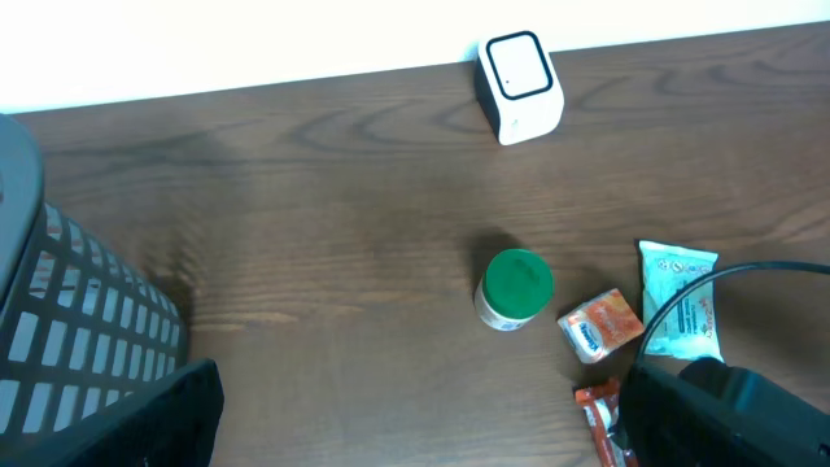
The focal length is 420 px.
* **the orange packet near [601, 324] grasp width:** 2.9 in.
